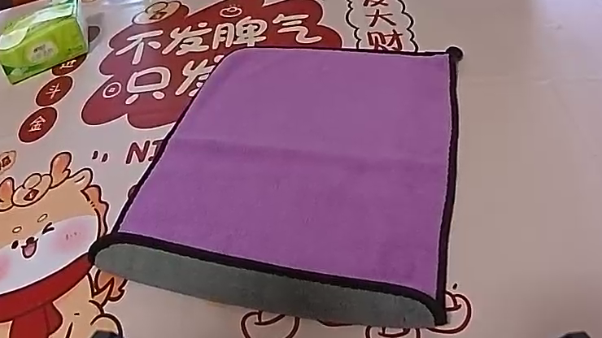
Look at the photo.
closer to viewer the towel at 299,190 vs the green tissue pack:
the towel
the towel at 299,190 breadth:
29.8 centimeters
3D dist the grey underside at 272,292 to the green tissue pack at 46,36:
51.4 centimeters
